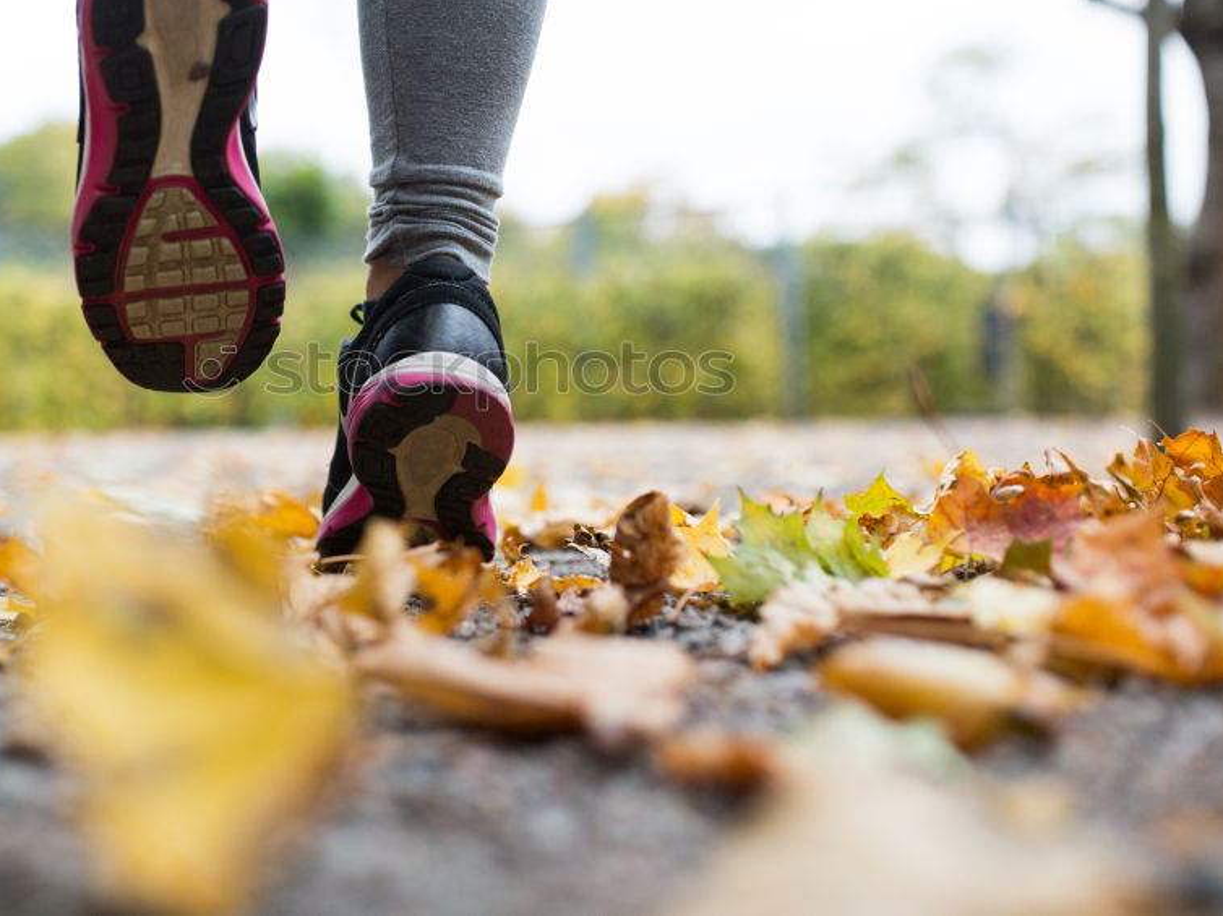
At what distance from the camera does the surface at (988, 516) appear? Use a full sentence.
By my estimate, the surface at (988, 516) is 66.2 cm from the camera.
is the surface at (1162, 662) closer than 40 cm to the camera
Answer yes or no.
No.
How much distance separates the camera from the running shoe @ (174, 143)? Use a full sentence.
From the viewpoint of this photo, the running shoe @ (174, 143) is 70.1 cm away.
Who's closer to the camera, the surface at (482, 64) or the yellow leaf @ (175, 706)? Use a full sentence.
Between the surface at (482, 64) and the yellow leaf @ (175, 706), the lens is nearest to the yellow leaf @ (175, 706).
